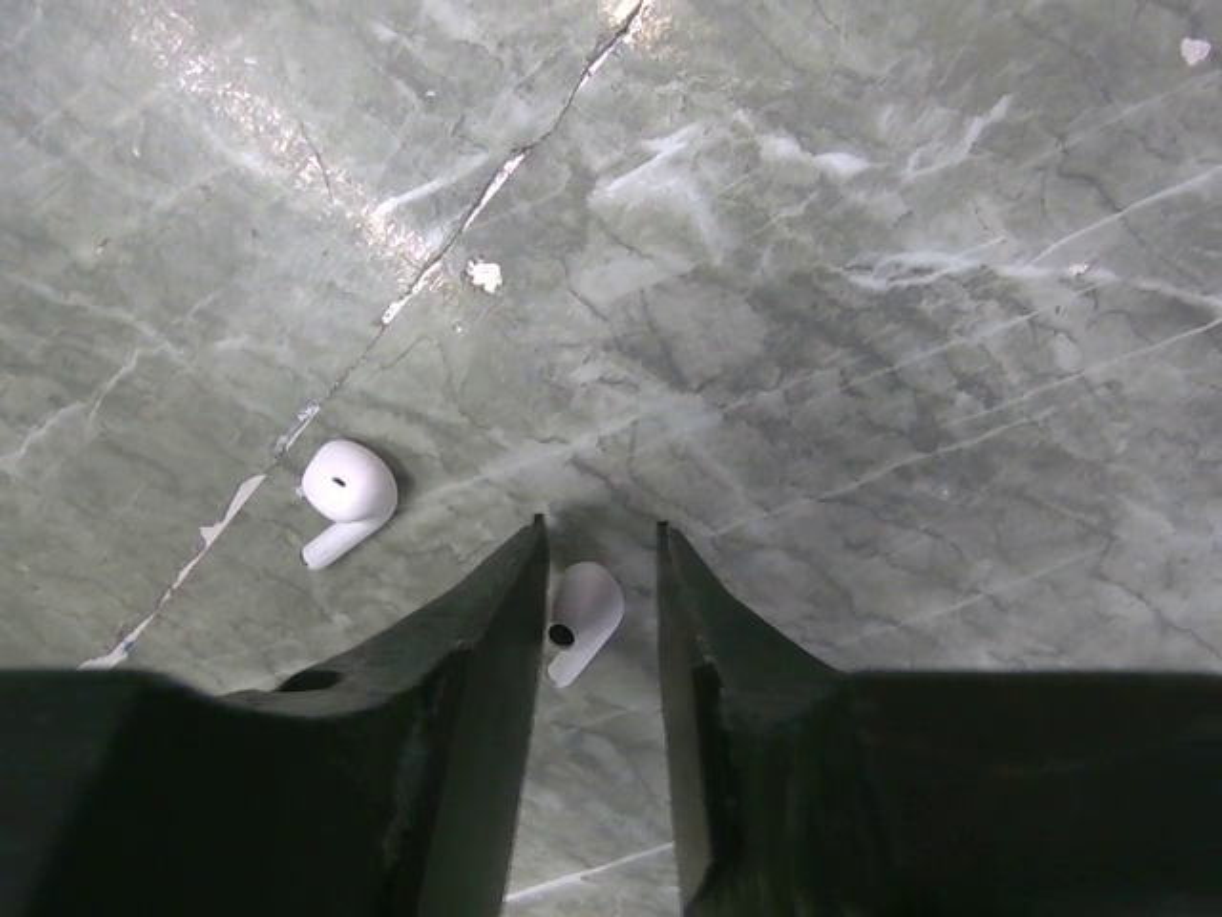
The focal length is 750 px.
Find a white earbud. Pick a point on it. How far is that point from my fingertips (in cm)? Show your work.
Where the fingertips would meet: at (597, 547), depth ≈ 14.9 cm
White earbud: at (350, 486), depth ≈ 14.2 cm
Ahead = object depth - fingertip depth = 14.2 - 14.9 = -0.7 cm
Right of the fingertips ≈ -4.7 cm
Down from the fingertips ≈ -1.2 cm
Total distance = √(ahead² + right² + down²) = √((-0.7)² + (-4.7)² + (-1.2)²) = 4.9 cm
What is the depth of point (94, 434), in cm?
15.6
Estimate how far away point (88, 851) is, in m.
0.03
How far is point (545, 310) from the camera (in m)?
0.14
